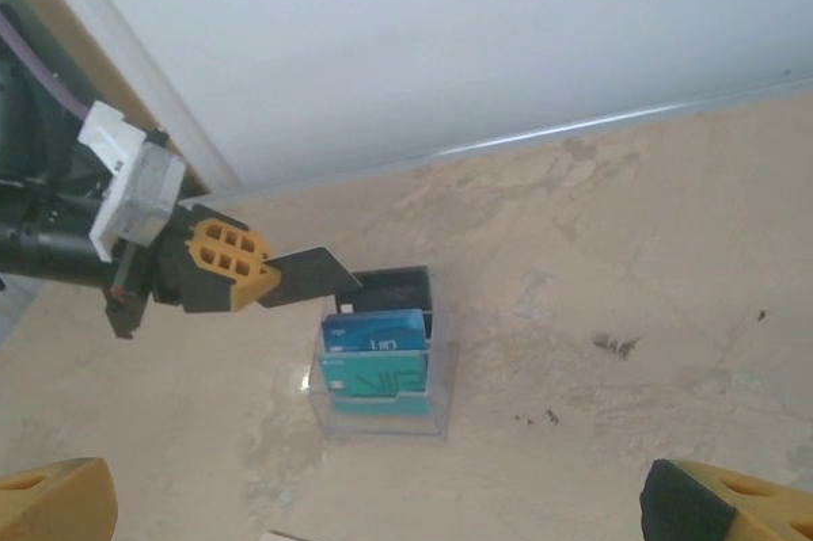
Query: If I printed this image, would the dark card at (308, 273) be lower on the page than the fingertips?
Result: No.
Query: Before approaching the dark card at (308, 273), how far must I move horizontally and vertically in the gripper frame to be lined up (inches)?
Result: Move the gripper 1.9 in to the left and 3.1 in down.
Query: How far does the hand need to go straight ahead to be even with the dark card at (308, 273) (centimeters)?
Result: The dark card at (308, 273): 25.9 cm.
